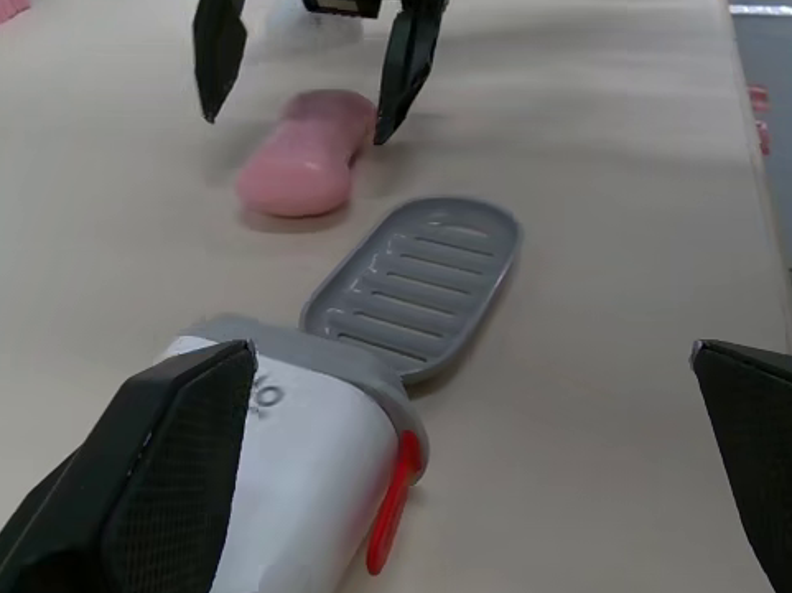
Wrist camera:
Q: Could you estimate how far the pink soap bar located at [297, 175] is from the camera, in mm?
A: 252 mm.
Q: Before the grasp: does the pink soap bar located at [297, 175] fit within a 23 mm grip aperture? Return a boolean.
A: False
